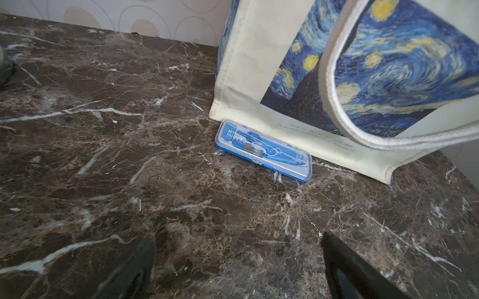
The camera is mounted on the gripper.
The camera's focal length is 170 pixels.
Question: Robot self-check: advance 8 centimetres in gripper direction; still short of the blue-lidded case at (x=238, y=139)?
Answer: Yes.

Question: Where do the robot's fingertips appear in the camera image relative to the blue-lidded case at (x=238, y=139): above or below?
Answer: Below.

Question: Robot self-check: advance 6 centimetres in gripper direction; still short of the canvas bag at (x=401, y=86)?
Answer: Yes.

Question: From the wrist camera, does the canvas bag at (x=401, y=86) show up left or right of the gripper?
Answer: right

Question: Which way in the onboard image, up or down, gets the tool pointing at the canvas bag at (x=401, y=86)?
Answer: up

